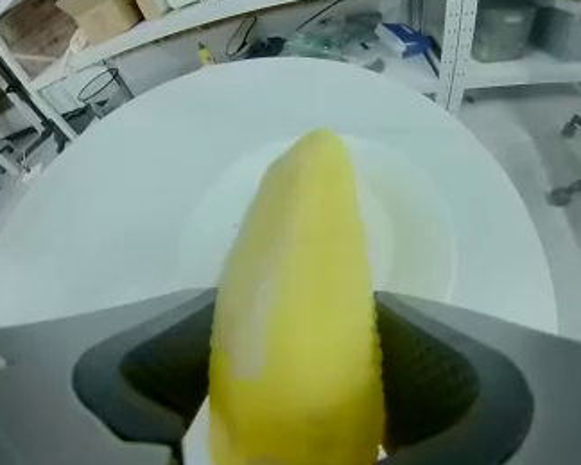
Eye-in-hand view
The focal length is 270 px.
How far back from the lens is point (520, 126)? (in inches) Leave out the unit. 31.6
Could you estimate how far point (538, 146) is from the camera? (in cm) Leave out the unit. 75.3
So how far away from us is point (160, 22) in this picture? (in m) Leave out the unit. 0.700
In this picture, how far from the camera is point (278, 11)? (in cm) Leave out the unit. 103.3
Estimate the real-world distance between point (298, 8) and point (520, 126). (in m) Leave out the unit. 1.145
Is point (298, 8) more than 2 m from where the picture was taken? Nope
